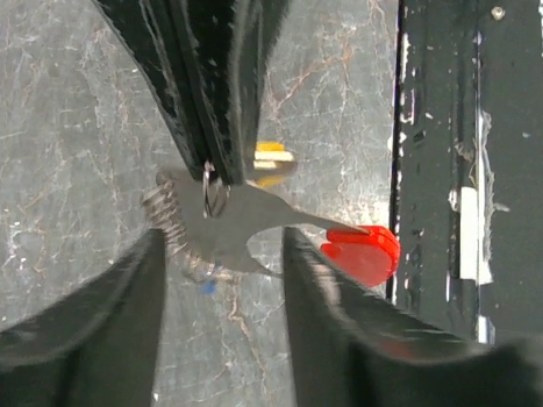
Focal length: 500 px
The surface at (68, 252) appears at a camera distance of 15.5in.
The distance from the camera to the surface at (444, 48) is 16.8in.
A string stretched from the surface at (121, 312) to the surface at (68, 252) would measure 13.2in.
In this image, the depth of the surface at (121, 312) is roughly 3.5in.
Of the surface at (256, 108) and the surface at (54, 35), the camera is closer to the surface at (256, 108).
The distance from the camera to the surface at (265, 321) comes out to 15.0in.
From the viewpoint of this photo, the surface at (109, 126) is 16.5in away.
